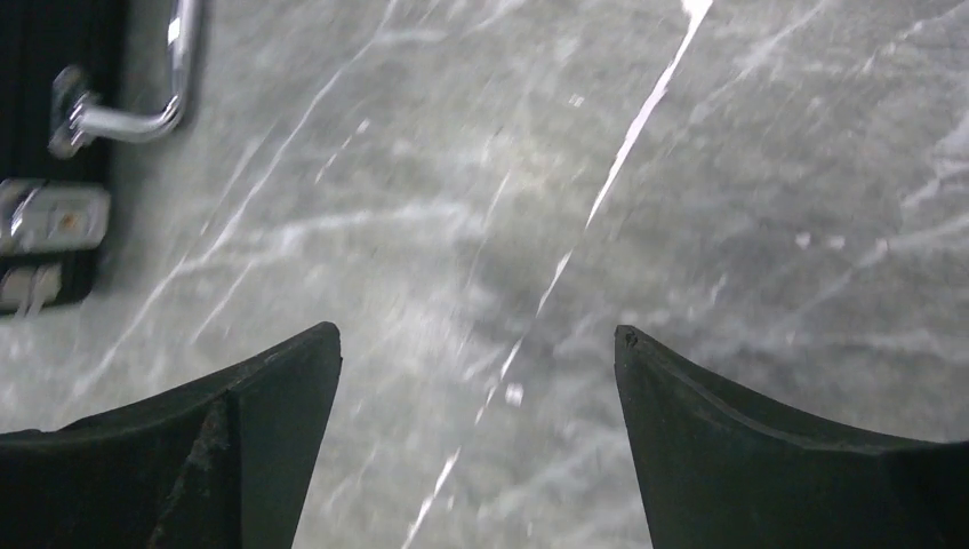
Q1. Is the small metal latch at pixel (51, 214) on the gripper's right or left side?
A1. left

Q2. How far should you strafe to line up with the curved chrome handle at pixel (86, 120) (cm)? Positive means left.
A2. +16.6

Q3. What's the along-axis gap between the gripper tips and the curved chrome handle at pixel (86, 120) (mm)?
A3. 99

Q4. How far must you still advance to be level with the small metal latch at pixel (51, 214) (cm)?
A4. 7.5

